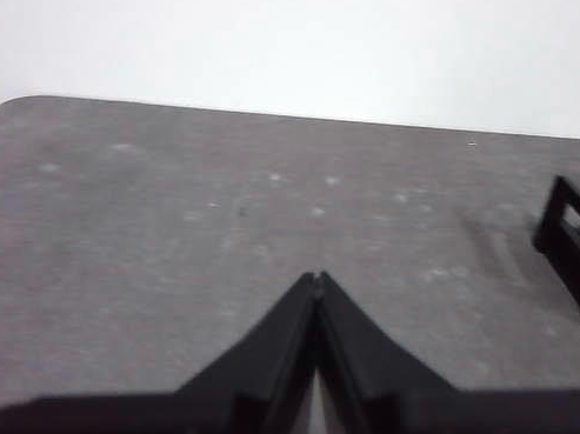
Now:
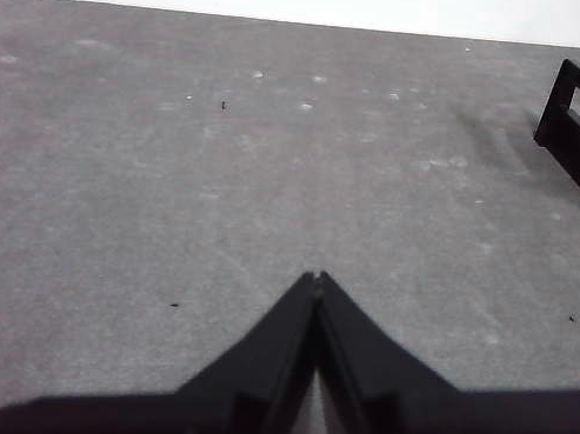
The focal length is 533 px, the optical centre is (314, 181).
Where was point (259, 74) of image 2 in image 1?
[276, 177]
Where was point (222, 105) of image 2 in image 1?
[242, 212]
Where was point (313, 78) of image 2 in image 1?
[326, 179]
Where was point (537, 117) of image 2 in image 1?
[536, 219]
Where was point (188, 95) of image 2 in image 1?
[211, 203]
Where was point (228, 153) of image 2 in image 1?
[245, 265]
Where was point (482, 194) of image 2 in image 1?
[481, 307]
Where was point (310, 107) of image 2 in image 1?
[322, 212]
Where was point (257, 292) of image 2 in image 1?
hidden
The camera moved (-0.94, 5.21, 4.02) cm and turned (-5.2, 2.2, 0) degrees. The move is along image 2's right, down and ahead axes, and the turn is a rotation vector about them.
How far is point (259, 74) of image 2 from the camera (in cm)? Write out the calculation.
Same point in image 1: (276, 177)
Lens distortion: small
With the camera's turn undone = (276, 177) rotated by (5.2, -2.2, 0) degrees = (255, 128)
Shift in y = 128 − 74 = 54 px
Pixels from centre = 128 − 181 = -53 px
Depth = (focal length × move down − pixels from centre × move ahead) ÷ shift = (533 × 5.21 − (-53) × 4.02) ÷ 54 = (2776.93 − (-213.06)) ÷ 54 = 2989.99 ÷ 54 = 55.4 cm
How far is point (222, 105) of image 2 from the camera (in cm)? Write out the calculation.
Same point in image 1: (242, 212)
Lens distortion: small
With the camera's turn undone = (242, 212) rotated by (5.2, -2.2, 0) degrees = (221, 164)
Shift in y = 164 − 105 = 59 px
Pixels from centre = 164 − 181 = -17 px
Depth = (focal length × move down − pixels from centre × move ahead) ÷ shift = (533 × 5.21 − (-17) × 4.02) ÷ 59 = (2776.93 − (-68.34)) ÷ 59 = 2845.27 ÷ 59 = 48.2 cm
